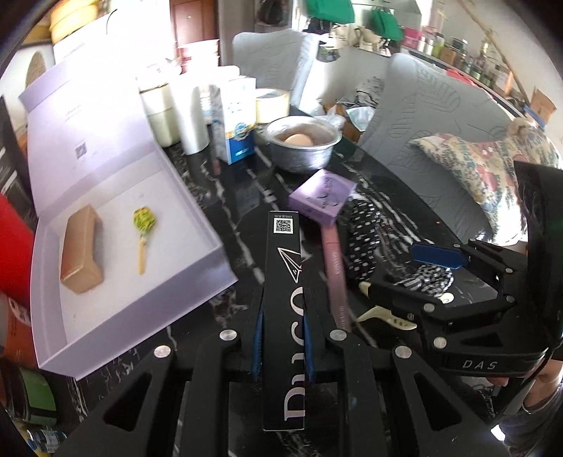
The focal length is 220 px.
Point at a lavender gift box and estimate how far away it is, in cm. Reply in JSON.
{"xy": [321, 197], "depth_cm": 21.9}
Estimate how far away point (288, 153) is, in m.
0.25
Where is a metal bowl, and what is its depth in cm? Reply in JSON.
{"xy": [296, 159], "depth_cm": 25.1}
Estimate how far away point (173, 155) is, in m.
0.31
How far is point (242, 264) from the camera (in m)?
0.20
